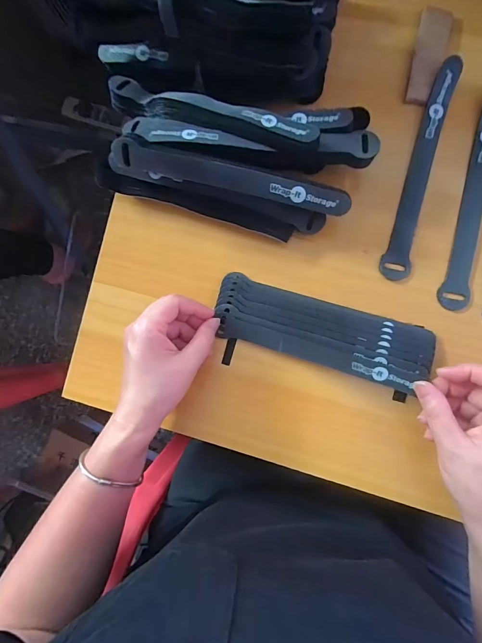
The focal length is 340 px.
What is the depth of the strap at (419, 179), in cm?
31.6
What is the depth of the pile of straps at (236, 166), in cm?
31.1
